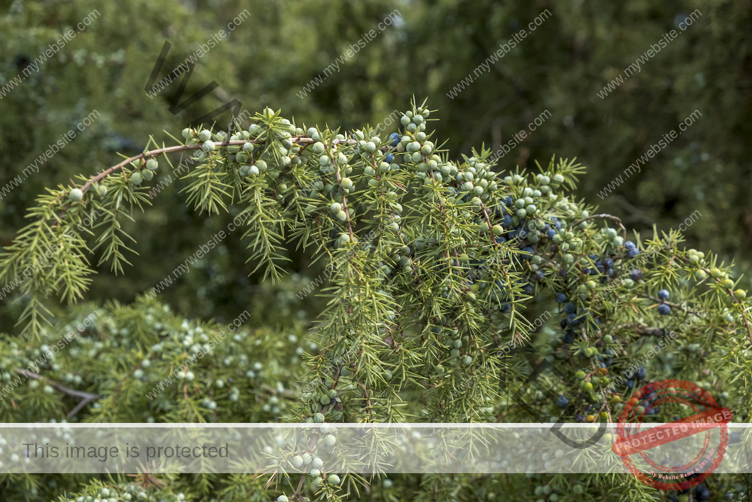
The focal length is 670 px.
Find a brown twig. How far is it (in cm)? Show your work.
Position in the image: (64, 389)
Edges: (15, 368), (89, 403)
Apparent span = sqrt((89 - 15)^2 + (403 - 368)^2) = 82 px
Physical span: about 7.0 cm
Depth = focal length * physical span / apparent span = 670 * 7.0 / 82 = 57.2 cm
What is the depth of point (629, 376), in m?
0.484
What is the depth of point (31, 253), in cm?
38.7
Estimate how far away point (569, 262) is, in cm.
44.9
